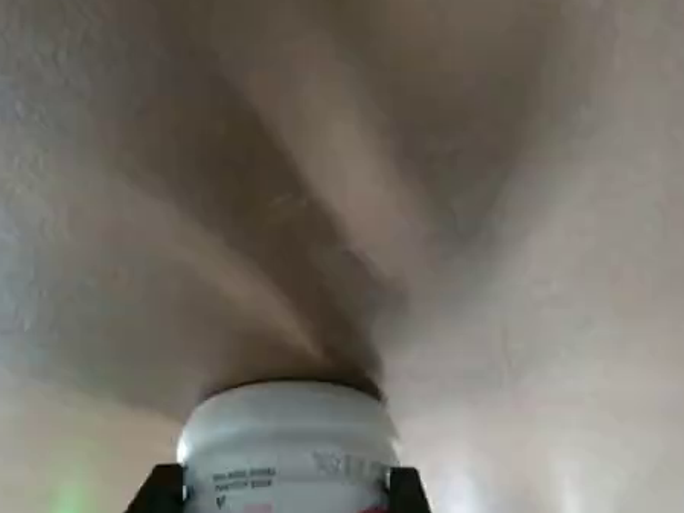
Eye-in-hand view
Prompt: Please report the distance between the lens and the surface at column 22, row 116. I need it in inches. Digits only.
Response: 3.0

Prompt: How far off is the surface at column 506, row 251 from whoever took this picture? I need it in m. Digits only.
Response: 0.108

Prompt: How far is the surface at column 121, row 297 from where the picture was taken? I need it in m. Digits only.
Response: 0.114

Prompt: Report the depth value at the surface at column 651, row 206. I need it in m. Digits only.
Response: 0.098

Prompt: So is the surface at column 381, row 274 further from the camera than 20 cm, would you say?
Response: No

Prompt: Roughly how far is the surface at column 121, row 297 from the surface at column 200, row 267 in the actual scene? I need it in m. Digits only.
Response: 0.020

